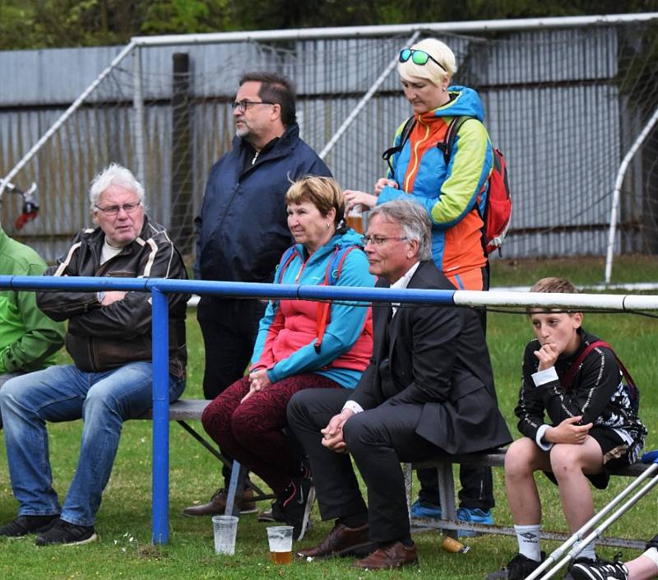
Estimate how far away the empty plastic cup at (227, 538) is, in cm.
1061.7
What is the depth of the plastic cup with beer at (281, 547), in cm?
1018.7
